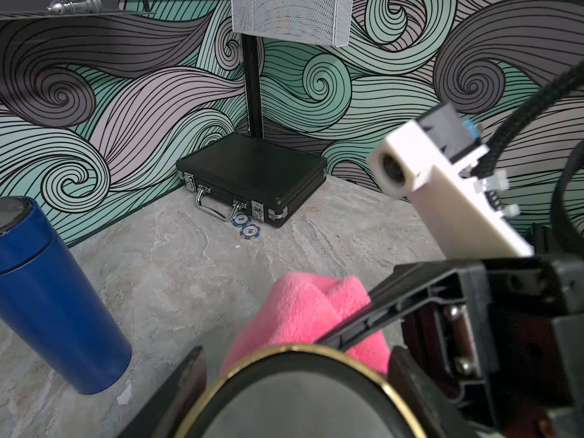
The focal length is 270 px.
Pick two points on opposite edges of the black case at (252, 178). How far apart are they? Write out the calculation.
Physical size ≈ 30.9 cm
Endpoints: (182, 158), (309, 195)
Size in the image = √((309 - 182)² + (195 - 158)²) = 132 px
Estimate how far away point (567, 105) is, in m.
0.438
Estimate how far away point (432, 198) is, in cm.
15.1
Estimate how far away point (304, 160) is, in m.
0.626
